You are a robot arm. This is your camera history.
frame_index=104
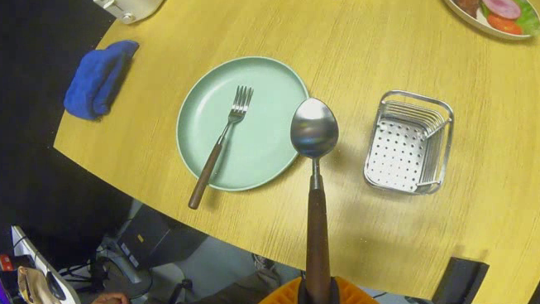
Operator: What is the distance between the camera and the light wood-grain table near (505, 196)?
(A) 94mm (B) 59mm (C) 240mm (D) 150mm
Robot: C
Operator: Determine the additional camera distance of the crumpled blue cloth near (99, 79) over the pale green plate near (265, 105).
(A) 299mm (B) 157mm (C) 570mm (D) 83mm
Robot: D
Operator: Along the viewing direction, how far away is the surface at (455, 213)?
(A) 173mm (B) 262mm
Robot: B
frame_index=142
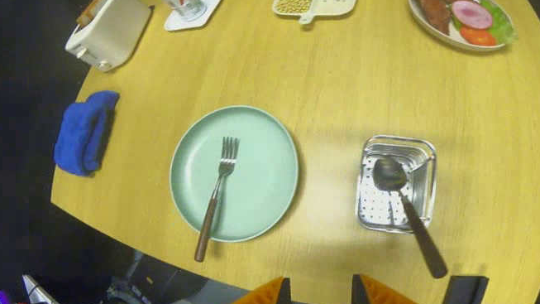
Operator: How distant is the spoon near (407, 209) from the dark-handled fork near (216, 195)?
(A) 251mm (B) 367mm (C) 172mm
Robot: A
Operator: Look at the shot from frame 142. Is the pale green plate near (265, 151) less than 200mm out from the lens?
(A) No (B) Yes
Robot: A
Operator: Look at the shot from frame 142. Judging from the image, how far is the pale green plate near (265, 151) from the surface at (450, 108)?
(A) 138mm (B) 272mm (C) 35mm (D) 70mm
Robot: B
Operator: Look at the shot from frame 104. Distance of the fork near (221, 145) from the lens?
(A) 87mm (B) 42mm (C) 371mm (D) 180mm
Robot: C
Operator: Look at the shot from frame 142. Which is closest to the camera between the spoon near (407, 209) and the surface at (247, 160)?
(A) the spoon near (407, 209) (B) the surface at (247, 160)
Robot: A
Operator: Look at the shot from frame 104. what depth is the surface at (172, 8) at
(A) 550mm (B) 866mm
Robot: A
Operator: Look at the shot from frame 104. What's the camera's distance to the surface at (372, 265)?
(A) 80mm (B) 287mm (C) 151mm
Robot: B
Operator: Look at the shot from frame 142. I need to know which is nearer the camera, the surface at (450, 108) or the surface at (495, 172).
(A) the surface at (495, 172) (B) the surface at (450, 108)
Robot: A
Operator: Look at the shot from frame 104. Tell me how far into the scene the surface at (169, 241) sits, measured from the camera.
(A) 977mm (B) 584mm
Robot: A
